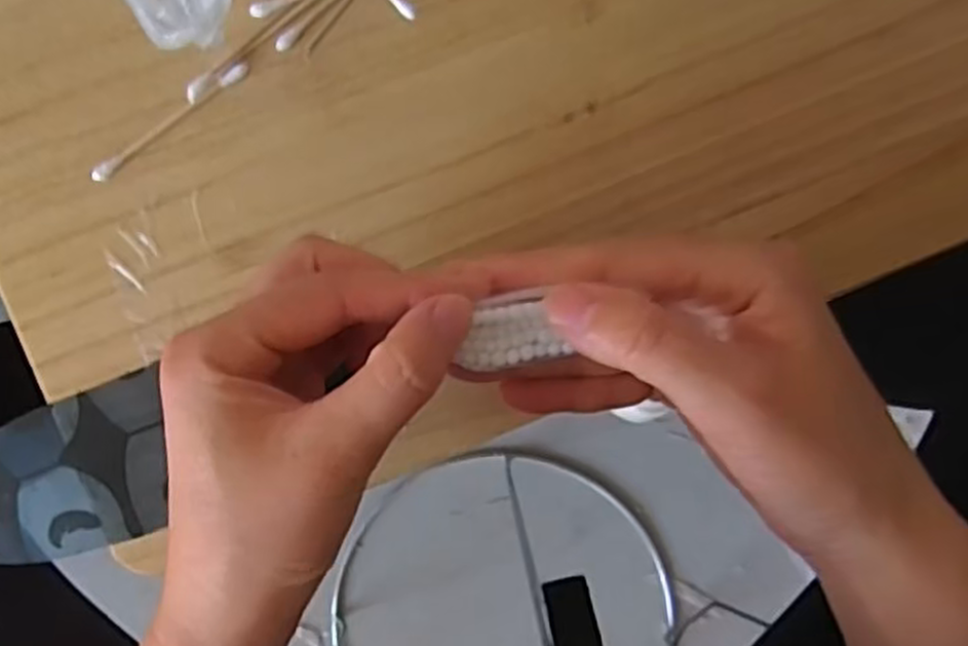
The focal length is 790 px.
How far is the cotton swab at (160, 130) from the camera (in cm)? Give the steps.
Endpoints: (90, 179), (246, 61)
Real size ≈ 7.5 cm
Size in pixels = √((246 − 90)² + (179 − 61)²) = 196 px
Distance = focal length × real size ÷ size in pixels = 790 × 7.5 ÷ 196 = 30.2 cm
